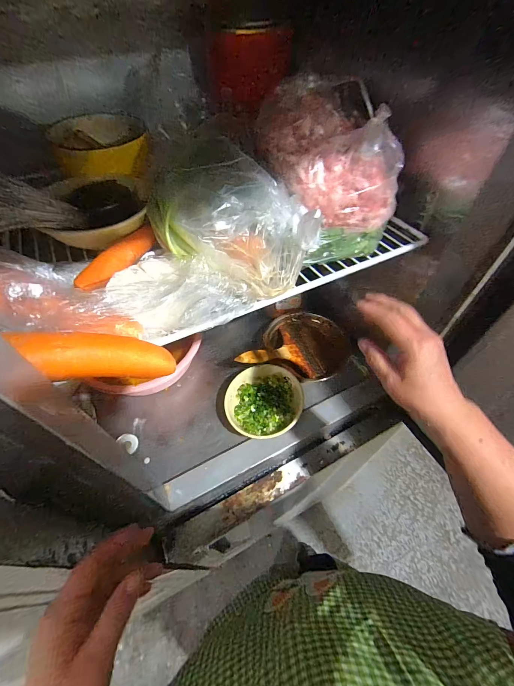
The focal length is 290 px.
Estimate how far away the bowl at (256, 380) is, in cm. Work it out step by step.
Edges: (223, 402), (304, 402)
True size: about 17.3 cm
Apparent size = 304 - 223 = 81 px
Depth = focal length * true size / apparent size = 290 * 17.3 / 81 = 61.9 cm
